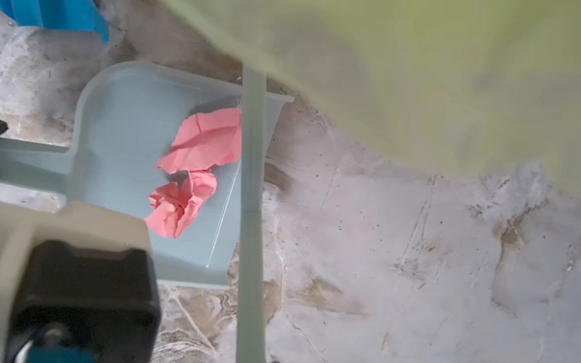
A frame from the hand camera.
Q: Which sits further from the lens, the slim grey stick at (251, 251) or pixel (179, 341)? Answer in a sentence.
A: Pixel (179, 341), it's more distant.
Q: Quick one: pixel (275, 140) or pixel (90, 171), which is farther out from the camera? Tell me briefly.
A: pixel (275, 140)
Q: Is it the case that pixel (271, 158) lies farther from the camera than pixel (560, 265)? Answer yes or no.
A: no
